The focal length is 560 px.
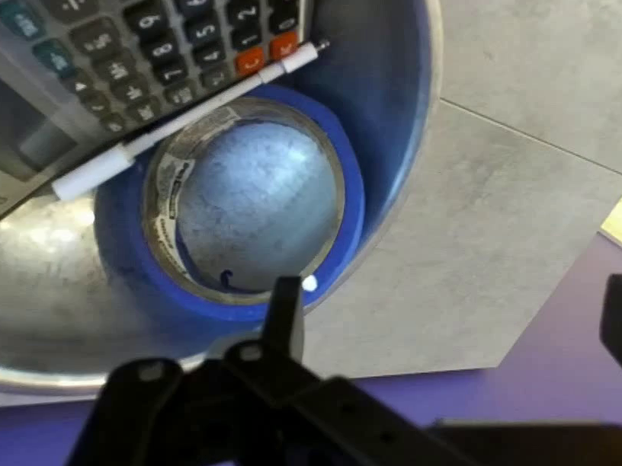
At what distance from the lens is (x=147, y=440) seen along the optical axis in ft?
0.302

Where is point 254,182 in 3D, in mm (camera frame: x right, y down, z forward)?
(-25, -23, 252)

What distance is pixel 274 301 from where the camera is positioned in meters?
0.141

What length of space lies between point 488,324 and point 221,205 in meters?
0.315

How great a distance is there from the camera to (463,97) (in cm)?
31.8

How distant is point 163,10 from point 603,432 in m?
0.142

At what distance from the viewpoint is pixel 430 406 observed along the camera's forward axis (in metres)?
0.466

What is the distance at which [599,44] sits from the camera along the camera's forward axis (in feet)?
1.126

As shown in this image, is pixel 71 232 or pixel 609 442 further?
pixel 71 232

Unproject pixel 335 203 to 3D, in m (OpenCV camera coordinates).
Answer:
(0.011, -0.012, 0.235)

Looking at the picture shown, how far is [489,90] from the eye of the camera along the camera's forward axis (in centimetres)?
32.4

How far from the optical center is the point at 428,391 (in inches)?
18.82

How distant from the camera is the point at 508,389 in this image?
1.727ft

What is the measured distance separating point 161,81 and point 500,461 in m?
0.153

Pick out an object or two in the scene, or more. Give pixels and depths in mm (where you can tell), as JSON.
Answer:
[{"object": "white stick", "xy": [186, 118], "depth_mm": 218}, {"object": "grey black-keyed calculator", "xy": [77, 62], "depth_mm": 157}, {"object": "blue tape ring", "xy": [350, 192]}]

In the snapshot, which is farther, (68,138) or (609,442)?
(68,138)

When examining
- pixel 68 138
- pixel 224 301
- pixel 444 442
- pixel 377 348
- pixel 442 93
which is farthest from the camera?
pixel 377 348

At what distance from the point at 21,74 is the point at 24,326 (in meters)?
0.100
